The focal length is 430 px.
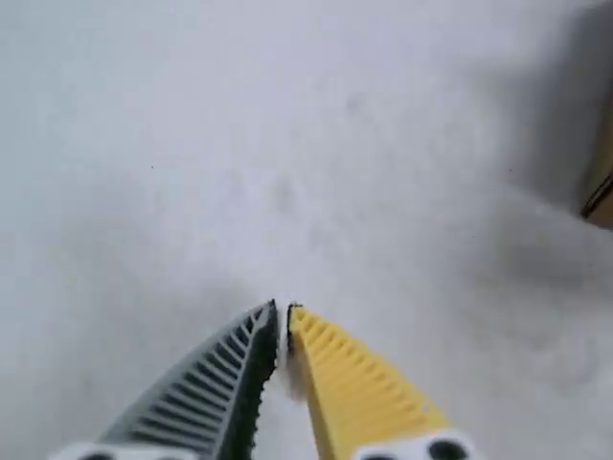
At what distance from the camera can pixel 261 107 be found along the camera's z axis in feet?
0.739

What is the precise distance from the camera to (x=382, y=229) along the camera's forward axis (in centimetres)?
18.6

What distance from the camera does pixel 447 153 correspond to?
20.0 cm

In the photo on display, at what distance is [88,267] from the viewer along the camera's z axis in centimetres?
19.3

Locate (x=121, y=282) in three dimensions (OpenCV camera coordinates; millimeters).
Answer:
(-81, 22, 188)

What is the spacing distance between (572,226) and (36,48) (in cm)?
31.0

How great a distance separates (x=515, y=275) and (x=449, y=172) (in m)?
0.053

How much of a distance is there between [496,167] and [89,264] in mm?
187

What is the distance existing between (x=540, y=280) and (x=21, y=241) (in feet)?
0.748

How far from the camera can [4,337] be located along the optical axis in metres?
0.183

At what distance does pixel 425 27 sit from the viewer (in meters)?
0.239

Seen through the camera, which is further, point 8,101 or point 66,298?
point 8,101

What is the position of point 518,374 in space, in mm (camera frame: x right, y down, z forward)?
(75, 51, 154)

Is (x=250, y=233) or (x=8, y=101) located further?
(x=8, y=101)

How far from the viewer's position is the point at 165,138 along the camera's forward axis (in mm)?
223

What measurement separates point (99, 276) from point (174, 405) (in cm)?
12.3

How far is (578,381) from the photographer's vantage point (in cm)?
15.1

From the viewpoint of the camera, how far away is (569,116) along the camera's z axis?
7.95 inches

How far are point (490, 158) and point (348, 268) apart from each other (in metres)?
0.083

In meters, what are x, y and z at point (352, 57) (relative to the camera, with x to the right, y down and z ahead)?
(0.024, -0.094, 0.234)
